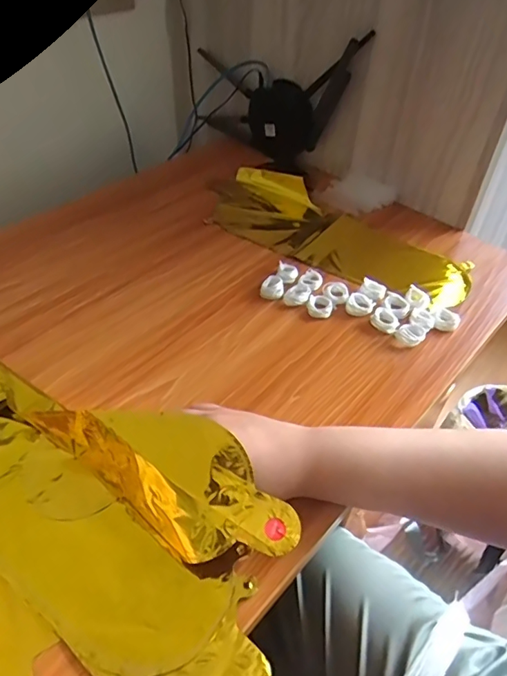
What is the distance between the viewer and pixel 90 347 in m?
0.524

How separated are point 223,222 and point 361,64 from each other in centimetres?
27.8

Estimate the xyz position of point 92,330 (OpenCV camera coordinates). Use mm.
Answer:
(-173, -9, 538)

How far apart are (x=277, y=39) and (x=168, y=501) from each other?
2.225 ft

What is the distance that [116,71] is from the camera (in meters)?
0.931

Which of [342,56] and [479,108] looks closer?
[479,108]

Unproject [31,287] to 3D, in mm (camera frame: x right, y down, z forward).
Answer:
(-252, -58, 565)

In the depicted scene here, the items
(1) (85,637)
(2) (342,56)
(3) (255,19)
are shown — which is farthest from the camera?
(3) (255,19)

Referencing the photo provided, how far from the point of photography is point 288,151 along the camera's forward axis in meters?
0.792

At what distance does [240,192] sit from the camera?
2.510 feet

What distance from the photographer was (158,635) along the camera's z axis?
0.334 metres

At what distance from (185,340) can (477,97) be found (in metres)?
0.456

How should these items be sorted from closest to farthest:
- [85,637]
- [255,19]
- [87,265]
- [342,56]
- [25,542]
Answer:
[85,637] < [25,542] < [87,265] < [342,56] < [255,19]

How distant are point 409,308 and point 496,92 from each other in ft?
0.913

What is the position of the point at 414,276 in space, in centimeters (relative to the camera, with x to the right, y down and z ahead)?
(23.4, -8.9, 72.2)

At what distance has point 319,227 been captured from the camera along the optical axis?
72.1 cm

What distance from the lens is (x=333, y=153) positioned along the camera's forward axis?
76.1 centimetres

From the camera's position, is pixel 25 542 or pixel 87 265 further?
pixel 87 265

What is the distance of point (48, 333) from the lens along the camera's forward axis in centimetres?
52.8

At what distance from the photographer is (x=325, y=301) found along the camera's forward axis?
0.562 m

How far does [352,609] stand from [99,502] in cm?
33.0

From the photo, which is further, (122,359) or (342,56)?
(342,56)

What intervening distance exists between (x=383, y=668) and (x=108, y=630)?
333mm
